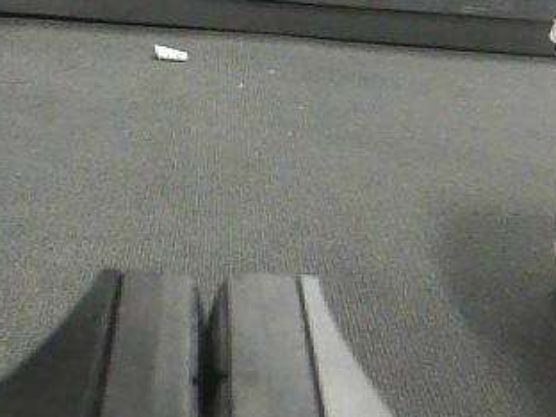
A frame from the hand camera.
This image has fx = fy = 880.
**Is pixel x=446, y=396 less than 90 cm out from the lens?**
yes

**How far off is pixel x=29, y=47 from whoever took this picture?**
Depth: 87.5 cm.

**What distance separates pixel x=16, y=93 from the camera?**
About 72.4 cm.

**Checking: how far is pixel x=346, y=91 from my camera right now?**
About 82.4 cm from the camera.

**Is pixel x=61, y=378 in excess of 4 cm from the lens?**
yes

